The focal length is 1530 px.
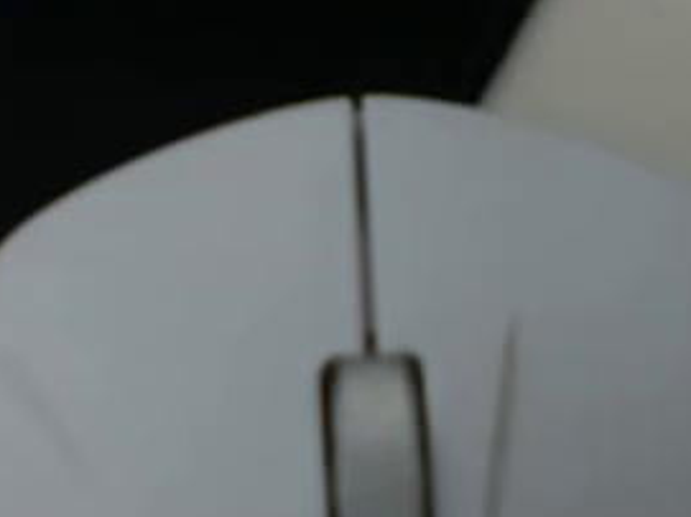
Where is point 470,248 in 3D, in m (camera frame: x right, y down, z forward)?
(0.008, -0.001, 0.097)

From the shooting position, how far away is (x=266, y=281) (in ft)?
0.318

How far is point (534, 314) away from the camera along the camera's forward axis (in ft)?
0.316

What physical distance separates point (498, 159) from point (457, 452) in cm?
2.0

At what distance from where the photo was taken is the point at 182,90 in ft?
0.631

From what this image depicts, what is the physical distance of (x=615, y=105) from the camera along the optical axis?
19.2 centimetres

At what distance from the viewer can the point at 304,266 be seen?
97 mm

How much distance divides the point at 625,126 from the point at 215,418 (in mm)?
110

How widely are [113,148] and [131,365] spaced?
0.101 metres

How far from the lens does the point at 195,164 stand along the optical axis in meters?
0.101

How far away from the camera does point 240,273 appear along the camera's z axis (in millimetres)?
97

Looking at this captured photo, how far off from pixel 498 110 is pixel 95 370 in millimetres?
107

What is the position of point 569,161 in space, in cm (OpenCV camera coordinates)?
(1.5, -0.6, 10.2)

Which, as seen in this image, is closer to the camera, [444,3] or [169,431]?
[169,431]

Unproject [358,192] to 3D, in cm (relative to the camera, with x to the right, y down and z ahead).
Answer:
(0.1, -0.4, 9.8)

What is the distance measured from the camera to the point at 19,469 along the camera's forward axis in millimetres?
97

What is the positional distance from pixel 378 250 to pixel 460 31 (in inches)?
3.84

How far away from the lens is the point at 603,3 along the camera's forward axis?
0.192 metres
